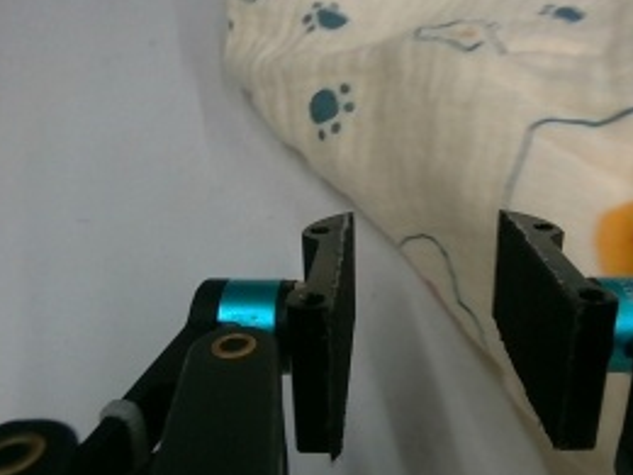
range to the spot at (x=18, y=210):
18.1cm
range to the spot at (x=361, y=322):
15.0cm
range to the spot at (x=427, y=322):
14.9cm
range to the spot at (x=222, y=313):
8.1cm
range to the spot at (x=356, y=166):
16.3cm
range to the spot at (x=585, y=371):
6.8cm
